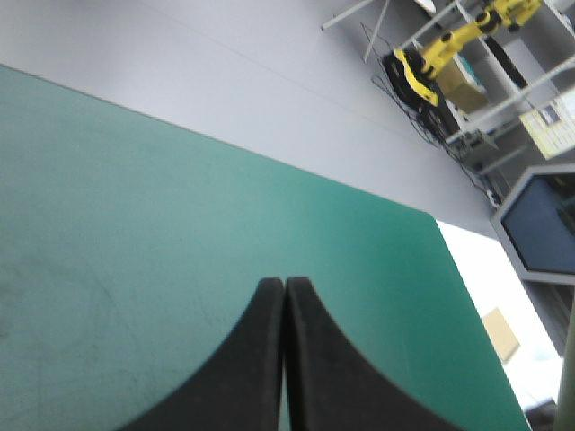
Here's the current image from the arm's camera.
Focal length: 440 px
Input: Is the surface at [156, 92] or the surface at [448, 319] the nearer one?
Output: the surface at [448, 319]
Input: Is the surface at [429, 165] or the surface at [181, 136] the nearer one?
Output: the surface at [181, 136]
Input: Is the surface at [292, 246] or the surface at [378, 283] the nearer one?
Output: the surface at [292, 246]
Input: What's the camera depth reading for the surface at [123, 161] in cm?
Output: 49.0 cm
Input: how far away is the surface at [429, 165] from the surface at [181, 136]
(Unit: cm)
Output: 316.8 cm
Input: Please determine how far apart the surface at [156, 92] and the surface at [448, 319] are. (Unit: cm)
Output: 143.0 cm
